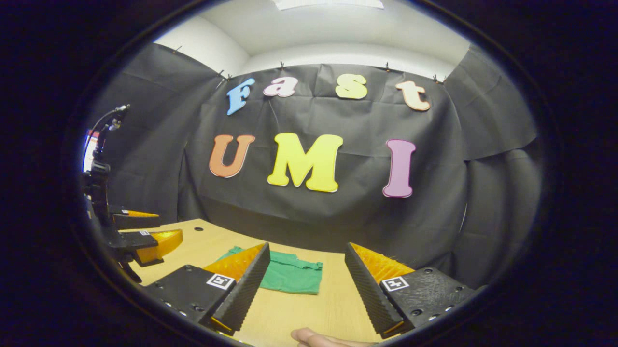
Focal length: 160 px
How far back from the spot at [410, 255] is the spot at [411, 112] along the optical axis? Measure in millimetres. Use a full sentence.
Along the viewing axis, the spot at [411, 112] lies beyond the spot at [410, 255] by 107 millimeters.
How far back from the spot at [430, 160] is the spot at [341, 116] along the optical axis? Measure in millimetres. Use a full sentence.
Along the viewing axis, the spot at [341, 116] lies beyond the spot at [430, 160] by 162 millimeters.
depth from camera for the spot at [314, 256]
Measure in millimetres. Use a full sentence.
The spot at [314, 256] lies at roughly 646 millimeters from the camera.
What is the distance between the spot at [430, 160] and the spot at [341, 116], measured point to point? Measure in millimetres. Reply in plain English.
Straight-line distance, the spot at [430, 160] to the spot at [341, 116]: 550 millimeters.
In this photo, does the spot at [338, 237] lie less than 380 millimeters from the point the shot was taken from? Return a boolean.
False
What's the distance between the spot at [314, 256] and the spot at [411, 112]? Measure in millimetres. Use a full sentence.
The segment joining the spot at [314, 256] and the spot at [411, 112] has a length of 1030 millimeters.
